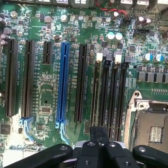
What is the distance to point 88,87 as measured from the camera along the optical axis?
203mm

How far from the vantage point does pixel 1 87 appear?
7.87 inches

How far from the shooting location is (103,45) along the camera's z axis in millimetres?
200

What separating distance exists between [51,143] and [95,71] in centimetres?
10.1

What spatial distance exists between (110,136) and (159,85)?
0.277 feet

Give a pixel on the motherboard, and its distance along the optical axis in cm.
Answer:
(48, 64), 20.0 cm

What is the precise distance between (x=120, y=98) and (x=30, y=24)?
0.446ft

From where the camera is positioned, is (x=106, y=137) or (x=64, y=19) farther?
(x=64, y=19)

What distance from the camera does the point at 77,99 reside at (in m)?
0.200

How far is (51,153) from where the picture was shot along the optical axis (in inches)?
3.83

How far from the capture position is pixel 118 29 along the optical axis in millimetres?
200

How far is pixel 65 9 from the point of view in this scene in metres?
0.198

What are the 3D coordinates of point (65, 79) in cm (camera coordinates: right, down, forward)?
(-2.1, -0.5, 19.7)

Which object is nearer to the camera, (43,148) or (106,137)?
(106,137)

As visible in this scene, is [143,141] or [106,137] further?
[143,141]

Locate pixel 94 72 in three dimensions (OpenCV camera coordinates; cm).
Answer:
(1.2, -1.4, 20.1)

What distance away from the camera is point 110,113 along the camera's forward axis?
0.664 feet

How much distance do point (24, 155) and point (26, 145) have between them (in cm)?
1.2
